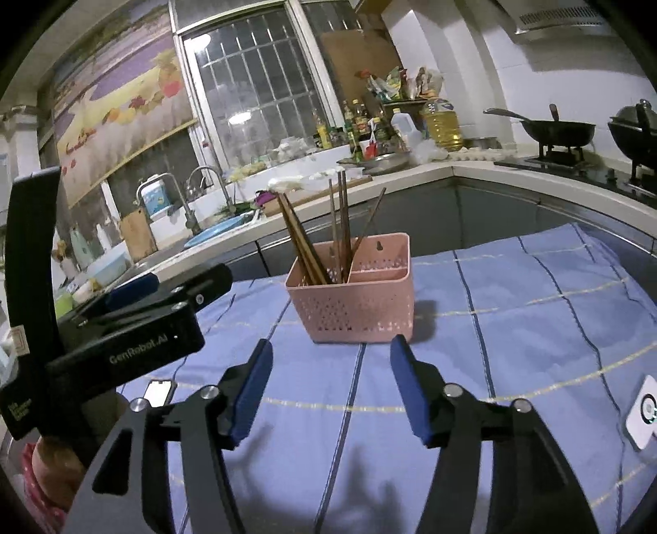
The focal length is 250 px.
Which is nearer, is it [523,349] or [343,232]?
[523,349]

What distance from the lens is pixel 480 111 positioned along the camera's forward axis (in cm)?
88.4

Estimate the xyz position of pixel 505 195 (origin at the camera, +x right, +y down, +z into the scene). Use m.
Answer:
(0.535, -0.259, 0.605)

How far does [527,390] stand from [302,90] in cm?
166.3

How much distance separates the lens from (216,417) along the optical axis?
0.070 metres

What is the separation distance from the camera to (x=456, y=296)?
36.8 cm

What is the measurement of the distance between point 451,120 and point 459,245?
1.872 ft

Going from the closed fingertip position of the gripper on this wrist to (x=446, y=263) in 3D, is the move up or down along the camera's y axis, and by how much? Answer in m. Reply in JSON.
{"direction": "up", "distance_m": 0.071}

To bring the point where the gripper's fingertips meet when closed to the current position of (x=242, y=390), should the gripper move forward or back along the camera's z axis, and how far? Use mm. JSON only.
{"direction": "back", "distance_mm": 48}

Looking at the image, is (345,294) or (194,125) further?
(194,125)

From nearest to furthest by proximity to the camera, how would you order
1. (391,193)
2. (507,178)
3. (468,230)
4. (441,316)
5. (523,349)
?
(523,349) < (441,316) < (507,178) < (391,193) < (468,230)

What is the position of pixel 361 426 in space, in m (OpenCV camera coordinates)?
(0.033, 0.159, 0.242)

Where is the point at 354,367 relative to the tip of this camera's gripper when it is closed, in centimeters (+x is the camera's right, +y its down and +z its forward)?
(3.0, 7.6, 18.6)

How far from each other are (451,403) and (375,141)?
1256 mm

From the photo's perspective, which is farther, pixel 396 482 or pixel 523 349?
pixel 523 349

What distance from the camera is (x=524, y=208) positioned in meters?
0.546

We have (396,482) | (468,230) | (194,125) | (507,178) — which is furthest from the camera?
(194,125)

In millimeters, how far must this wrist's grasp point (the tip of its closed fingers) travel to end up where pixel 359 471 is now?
169

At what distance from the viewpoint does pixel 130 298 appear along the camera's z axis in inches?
6.12

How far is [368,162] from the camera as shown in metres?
0.915

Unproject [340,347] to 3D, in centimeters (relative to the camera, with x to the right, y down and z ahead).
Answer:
(1.4, 9.6, 35.3)

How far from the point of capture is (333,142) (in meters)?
1.179

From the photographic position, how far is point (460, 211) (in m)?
0.866

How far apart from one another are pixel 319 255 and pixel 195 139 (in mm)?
1195

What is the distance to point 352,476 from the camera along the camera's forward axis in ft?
0.636

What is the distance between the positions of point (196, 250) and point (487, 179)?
965 mm

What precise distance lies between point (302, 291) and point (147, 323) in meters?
0.246
